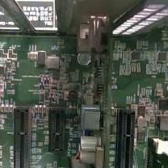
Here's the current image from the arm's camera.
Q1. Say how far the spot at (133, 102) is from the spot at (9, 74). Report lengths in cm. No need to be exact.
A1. Around 8cm

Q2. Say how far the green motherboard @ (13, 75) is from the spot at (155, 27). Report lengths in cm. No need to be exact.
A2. Around 9cm

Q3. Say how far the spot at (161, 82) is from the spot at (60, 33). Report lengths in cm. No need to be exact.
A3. Around 7cm

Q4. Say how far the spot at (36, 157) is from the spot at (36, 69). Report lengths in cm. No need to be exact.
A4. Around 5cm

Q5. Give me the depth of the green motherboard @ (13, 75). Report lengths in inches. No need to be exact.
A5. Around 7in

